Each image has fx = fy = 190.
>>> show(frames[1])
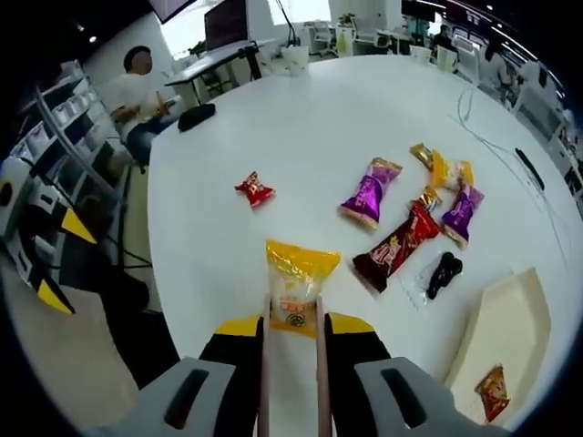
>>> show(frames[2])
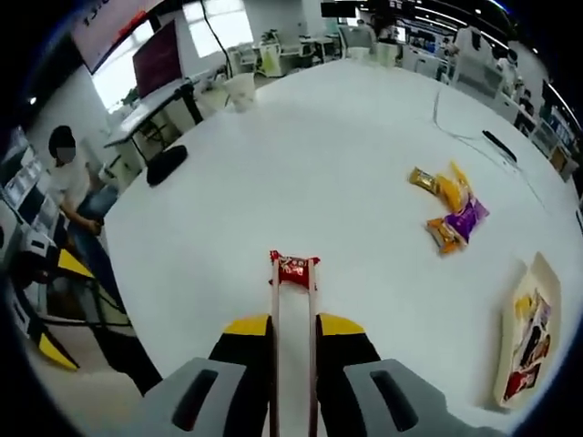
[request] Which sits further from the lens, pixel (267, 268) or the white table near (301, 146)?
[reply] The white table near (301, 146)
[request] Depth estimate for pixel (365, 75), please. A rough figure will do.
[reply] 47 centimetres
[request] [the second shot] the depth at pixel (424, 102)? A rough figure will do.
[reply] 34 centimetres
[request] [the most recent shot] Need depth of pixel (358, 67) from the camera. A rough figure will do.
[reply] 53 centimetres
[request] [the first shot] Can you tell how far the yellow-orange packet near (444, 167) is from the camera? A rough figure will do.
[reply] 17 centimetres
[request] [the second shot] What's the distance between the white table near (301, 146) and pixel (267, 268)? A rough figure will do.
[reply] 19 centimetres
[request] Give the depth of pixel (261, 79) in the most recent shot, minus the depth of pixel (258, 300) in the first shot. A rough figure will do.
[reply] 270 centimetres
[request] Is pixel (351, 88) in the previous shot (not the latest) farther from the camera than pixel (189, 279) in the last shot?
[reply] Yep
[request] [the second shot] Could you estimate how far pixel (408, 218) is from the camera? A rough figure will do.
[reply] 18 centimetres
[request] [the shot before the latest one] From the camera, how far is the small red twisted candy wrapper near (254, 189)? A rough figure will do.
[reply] 20 centimetres
